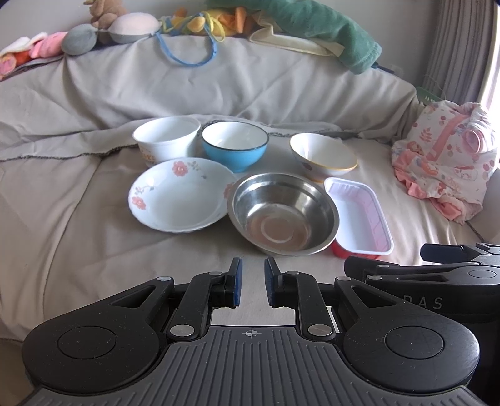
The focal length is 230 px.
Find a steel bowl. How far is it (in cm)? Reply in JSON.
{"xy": [285, 215], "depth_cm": 36.7}
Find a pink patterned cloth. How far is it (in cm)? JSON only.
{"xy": [447, 160], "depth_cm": 52.9}
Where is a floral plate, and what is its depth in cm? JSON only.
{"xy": [181, 195], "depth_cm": 40.6}
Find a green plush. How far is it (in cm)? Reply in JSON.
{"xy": [304, 18], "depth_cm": 47.0}
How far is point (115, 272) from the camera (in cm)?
29.2
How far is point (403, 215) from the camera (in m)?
0.447
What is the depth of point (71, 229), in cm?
33.3
